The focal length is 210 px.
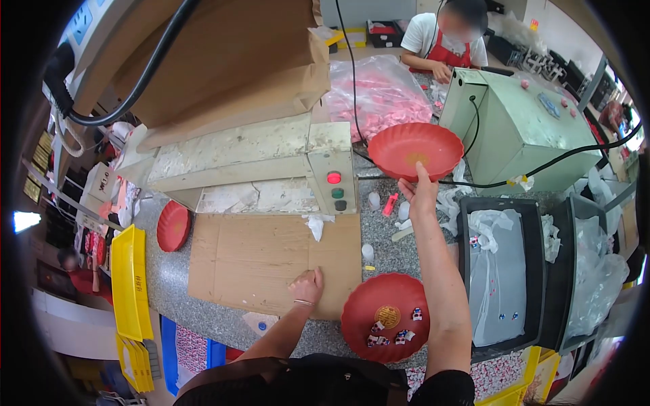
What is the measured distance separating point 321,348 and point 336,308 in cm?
13.6

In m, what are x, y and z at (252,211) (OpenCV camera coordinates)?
(-0.276, 0.034, 0.668)

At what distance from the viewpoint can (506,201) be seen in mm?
451

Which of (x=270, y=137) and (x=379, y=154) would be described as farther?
(x=379, y=154)

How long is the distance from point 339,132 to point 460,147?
308 millimetres

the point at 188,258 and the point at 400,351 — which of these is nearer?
the point at 400,351

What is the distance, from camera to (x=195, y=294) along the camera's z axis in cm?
61.5

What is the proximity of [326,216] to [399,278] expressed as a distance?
0.279 meters

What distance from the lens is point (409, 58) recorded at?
31.81 inches

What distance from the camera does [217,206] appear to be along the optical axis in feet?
2.316

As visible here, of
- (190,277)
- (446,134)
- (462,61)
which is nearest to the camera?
(446,134)

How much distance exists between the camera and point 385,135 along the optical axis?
577 mm

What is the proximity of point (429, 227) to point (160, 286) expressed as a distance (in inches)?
42.82

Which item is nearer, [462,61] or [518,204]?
[518,204]

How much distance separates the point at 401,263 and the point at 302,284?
27.6 centimetres

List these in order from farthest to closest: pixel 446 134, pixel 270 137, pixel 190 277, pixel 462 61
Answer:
pixel 462 61, pixel 190 277, pixel 446 134, pixel 270 137

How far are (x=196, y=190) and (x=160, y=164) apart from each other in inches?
9.22

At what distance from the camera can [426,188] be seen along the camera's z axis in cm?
36.5

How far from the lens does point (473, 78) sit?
1.343 feet

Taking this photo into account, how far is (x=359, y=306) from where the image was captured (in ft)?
1.620

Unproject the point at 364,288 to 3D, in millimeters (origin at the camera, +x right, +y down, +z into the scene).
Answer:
(78, 224, 501)

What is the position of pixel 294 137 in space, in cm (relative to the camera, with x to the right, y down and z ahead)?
(-7.9, -12.6, 39.3)

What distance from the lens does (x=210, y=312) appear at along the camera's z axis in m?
0.581
